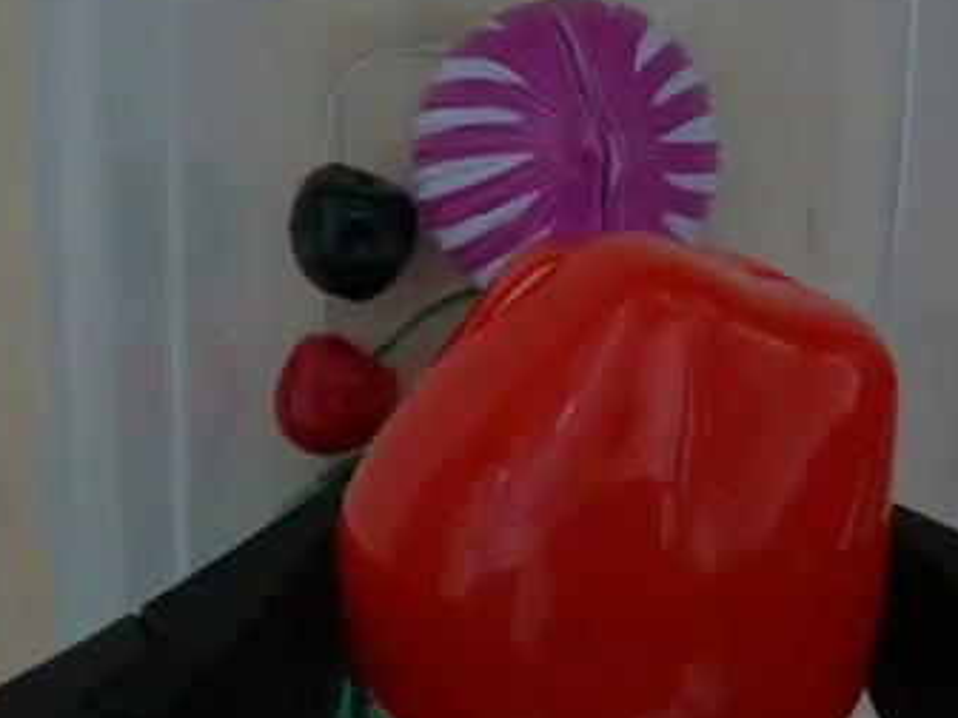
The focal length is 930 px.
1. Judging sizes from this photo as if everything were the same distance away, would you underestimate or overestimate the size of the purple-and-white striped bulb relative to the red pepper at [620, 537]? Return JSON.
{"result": "underestimate"}
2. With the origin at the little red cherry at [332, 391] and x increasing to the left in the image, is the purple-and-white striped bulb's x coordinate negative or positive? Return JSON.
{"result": "negative"}
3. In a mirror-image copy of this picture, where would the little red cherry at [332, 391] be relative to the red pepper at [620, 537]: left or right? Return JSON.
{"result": "right"}
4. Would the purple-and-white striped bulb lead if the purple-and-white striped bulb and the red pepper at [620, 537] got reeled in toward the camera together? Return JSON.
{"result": "no"}
